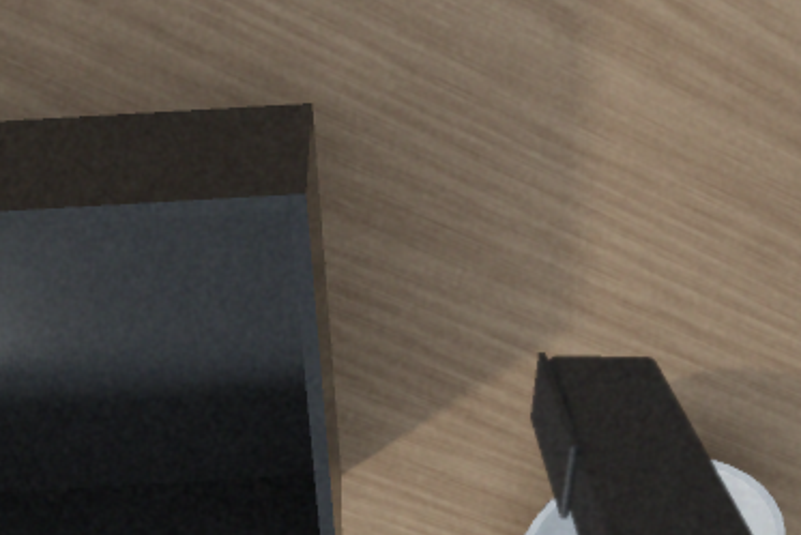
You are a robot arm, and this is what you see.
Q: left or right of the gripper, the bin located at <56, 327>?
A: left
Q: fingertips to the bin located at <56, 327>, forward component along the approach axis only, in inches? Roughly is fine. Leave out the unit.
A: 6
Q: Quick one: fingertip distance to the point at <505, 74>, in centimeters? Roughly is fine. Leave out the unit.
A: 18
